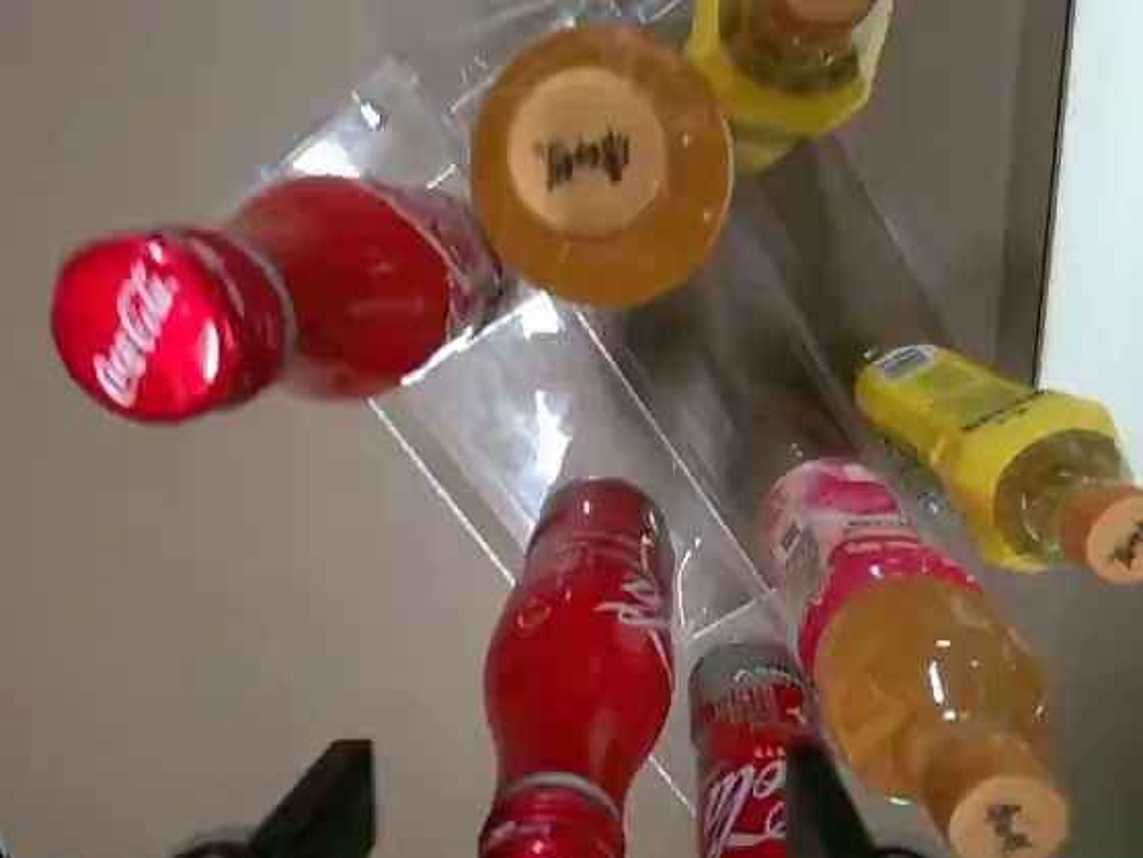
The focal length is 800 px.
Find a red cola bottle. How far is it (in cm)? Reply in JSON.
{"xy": [577, 661], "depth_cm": 19.5}
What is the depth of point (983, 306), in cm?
43.7
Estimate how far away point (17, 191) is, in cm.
42.4
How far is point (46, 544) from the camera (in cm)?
48.8
